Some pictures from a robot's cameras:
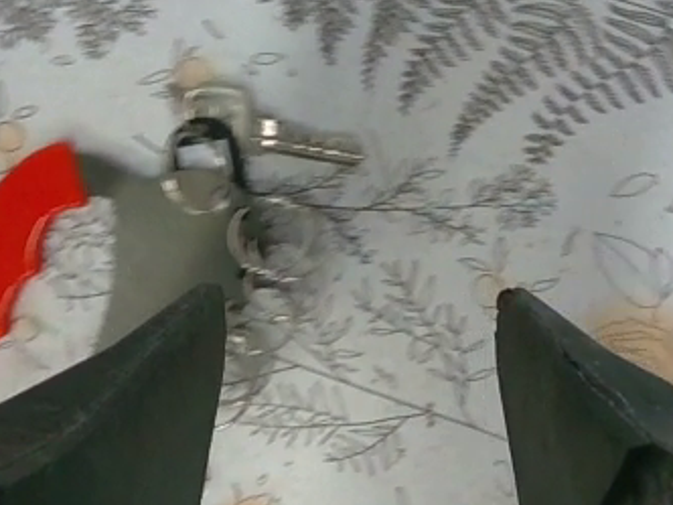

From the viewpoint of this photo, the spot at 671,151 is 8.4 in away.
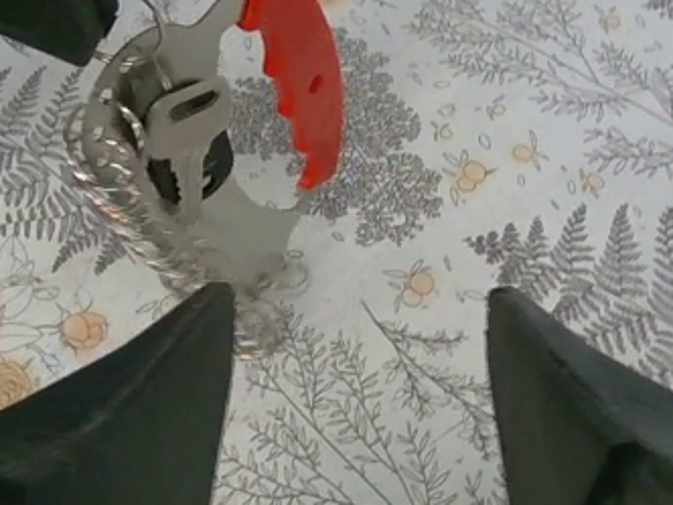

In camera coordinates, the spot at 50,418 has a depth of 3.4 in.
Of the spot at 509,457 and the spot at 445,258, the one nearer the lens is the spot at 509,457.
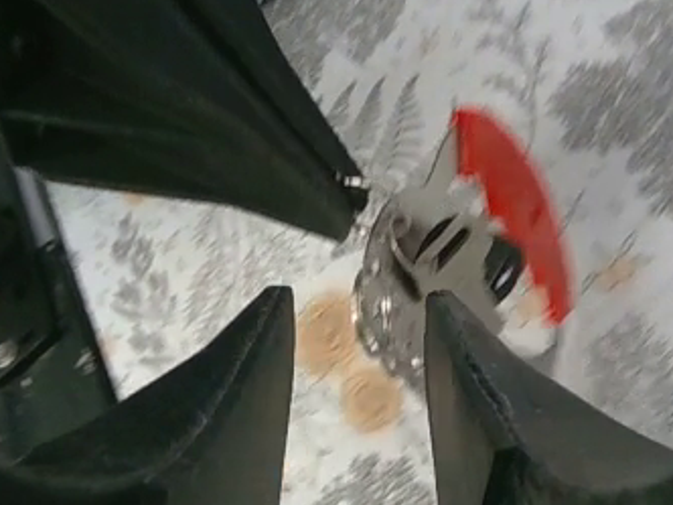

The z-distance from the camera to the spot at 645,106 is 13.2 in.
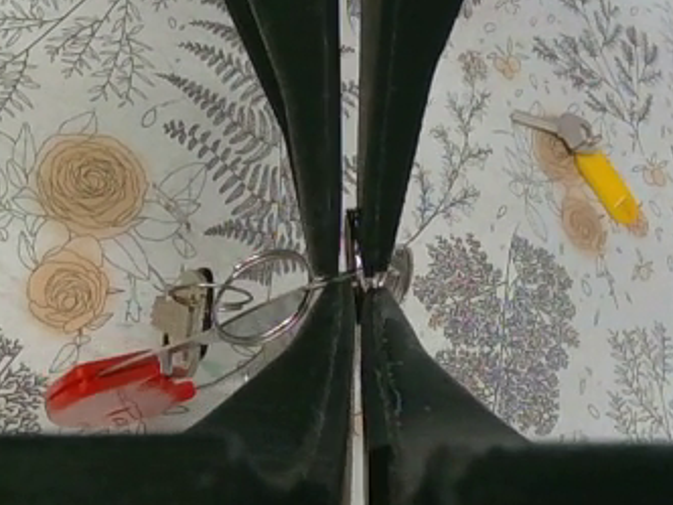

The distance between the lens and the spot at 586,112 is 16.7 in.
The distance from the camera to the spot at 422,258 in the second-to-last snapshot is 7.8 in.
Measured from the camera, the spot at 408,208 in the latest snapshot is 13.7 in away.
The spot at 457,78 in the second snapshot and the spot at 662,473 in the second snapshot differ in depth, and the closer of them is the spot at 662,473 in the second snapshot.
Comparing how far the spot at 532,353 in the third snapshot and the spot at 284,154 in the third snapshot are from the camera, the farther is the spot at 532,353 in the third snapshot.
